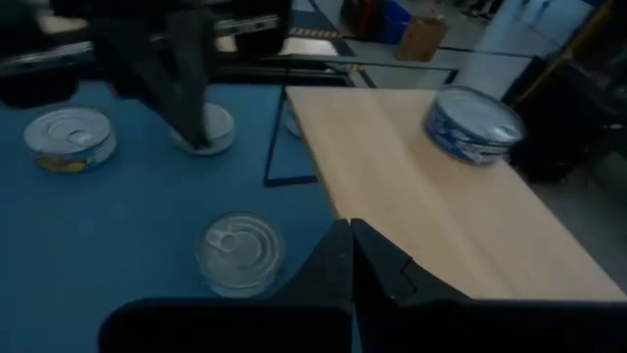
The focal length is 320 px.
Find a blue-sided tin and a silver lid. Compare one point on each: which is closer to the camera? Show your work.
Blue-sided tin: pixel (473, 126), depth: about 27.7 cm
Silver lid: pixel (69, 130), depth: about 35.5 cm
Compare the depths: 27.7 < 35.5
Closer to the camera: blue-sided tin
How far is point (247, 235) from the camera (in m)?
0.32
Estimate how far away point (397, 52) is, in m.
2.97
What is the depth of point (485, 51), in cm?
324.8
